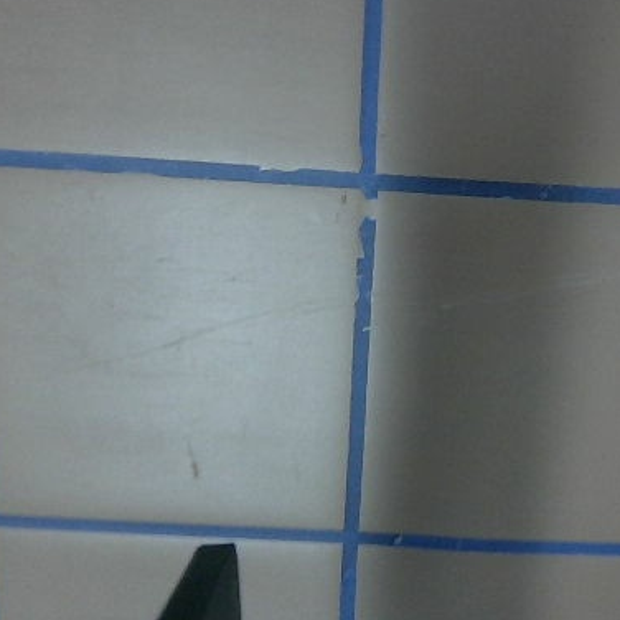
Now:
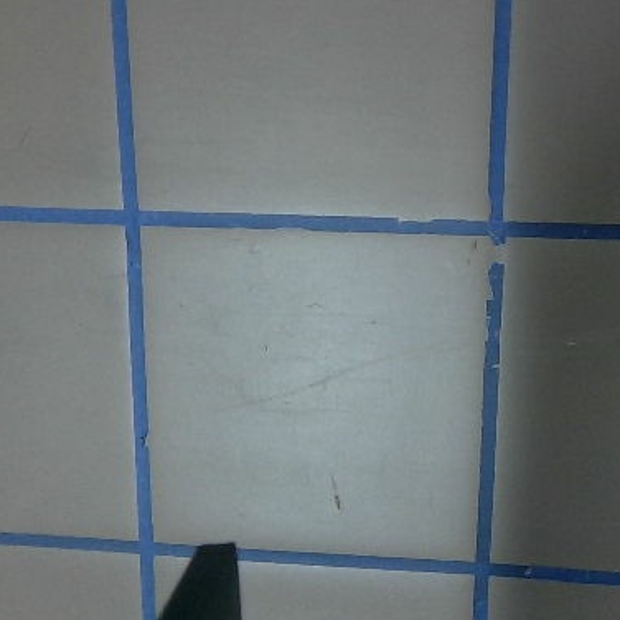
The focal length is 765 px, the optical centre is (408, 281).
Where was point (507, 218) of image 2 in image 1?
[379, 170]
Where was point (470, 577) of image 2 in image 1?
[338, 546]
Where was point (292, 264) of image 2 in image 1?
[140, 213]
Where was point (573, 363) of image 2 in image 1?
[447, 327]
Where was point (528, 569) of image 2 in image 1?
[398, 537]
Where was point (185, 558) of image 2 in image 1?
[26, 530]
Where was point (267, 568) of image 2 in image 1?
[119, 539]
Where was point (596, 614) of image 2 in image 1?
[465, 581]
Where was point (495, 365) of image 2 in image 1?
[366, 327]
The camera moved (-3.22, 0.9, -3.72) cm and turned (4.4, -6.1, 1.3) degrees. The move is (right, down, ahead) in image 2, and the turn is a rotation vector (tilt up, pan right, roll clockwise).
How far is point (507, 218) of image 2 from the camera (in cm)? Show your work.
Same point in image 1: (379, 170)
Lens distortion: small
With the camera's turn undone = (379, 170) rotated by (-4.4, 6.1, -1.3) degrees = (459, 229)
Shift in x = 459 - 507 = -48 px
Pixels from centre = 459 - 408 = 51 px
Depth = (focal length · move right - pixels from centre · move ahead) / shift = (765 · (-3.22) - 51 · (-3.72)) / (-48) = (-2463.3 - (-189.72)) / (-48) = -2273.58 / (-48) = 47.4 cm
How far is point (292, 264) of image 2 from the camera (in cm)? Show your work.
Same point in image 1: (140, 213)
Lens distortion: small
With the camera's turn undone = (140, 213) rotated by (-4.4, 6.1, -1.3) degrees = (229, 278)
Shift in x = 229 - 292 = -63 px
Pixels from centre = 229 - 408 = -179 px
Depth = (focal length · move right - pixels from centre · move ahead) / shift = (765 · (-3.22) - (-179) · (-3.72)) / (-63) = (-2463.3 - 665.88) / (-63) = -3129.18 / (-63) = 49.7 cm
